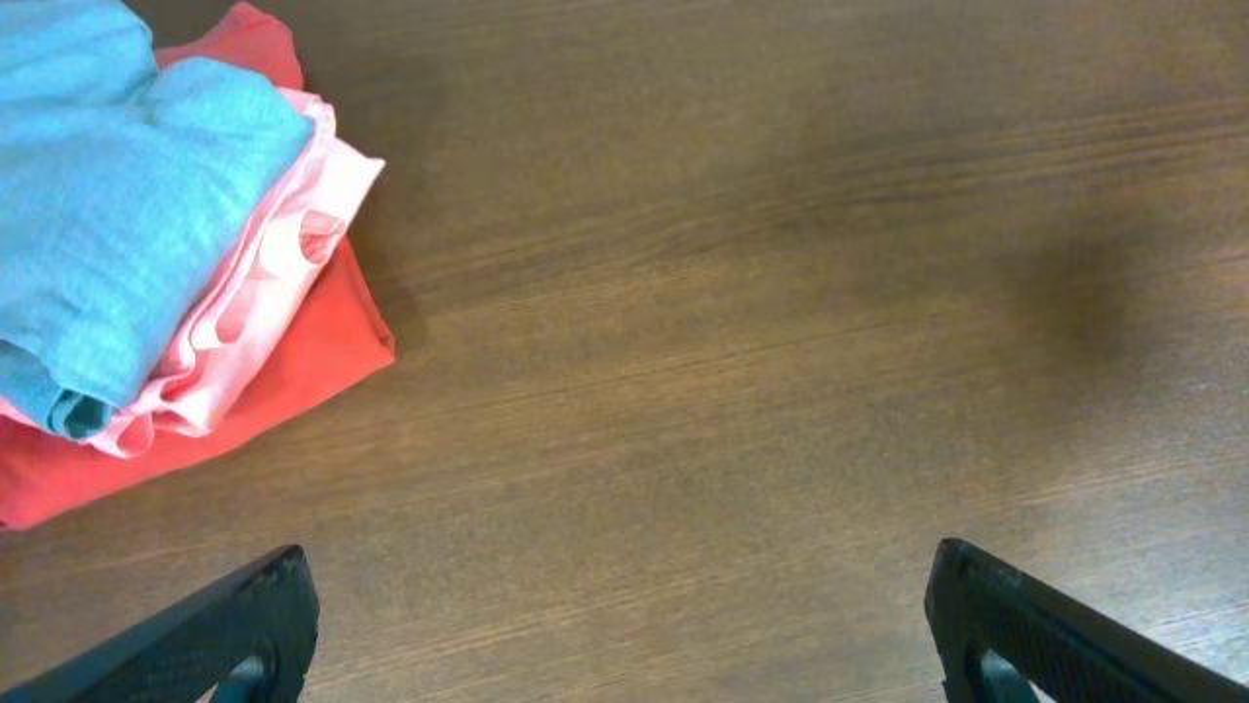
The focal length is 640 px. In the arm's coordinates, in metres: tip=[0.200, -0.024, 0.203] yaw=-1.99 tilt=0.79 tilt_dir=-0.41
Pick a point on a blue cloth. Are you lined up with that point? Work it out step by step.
Blue cloth: pixel (145, 149)
Where the gripper would land, going straight down: (627, 572)
Error right in the image ≈ -0.188 m
Error up in the image ≈ 0.155 m
Image right, in the arm's axes = (cos(yaw), sin(yaw)) = (cos(-1.99), sin(-1.99)) = (-0.407, -0.913)
Image up, in the arm's axes = (-sin(yaw), cos(yaw)) = (0.913, -0.407)
Move = error right × image right + error up × image up = -0.188 × (-0.407, -0.913) + 0.155 × (0.913, -0.407) = (0.218, 0.109) m
New position = tip + move = (0.200, -0.024) + (0.218, 0.109) = (0.418, 0.085) m
Length of the move = √(0.218² + 0.109²) = 0.244 m
Lined up (within 0.02 m)? 0.244 ≥ 0.02, so no
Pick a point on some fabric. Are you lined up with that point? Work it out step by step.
Fabric: pixel (336, 344)
Where the gripper would land, going straight down: (627, 572)
Error right in the image ≈ -0.138 m
Error up in the image ≈ 0.102 m
Image right, in the arm's axes = (cos(yaw), sin(yaw)) = (cos(-1.99), sin(-1.99)) = (-0.407, -0.913)
Image up, in the arm's axes = (-sin(yaw), cos(yaw)) = (0.913, -0.407)
Move = error right × image right + error up × image up = -0.138 × (-0.407, -0.913) + 0.102 × (0.913, -0.407) = (0.149, 0.084) m
New position = tip + move = (0.200, -0.024) + (0.149, 0.084) = (0.349, 0.060) m
Length of the move = √(0.149² + 0.084²) = 0.171 m
Lined up (within 0.02 m)? 0.171 ≥ 0.02, so no
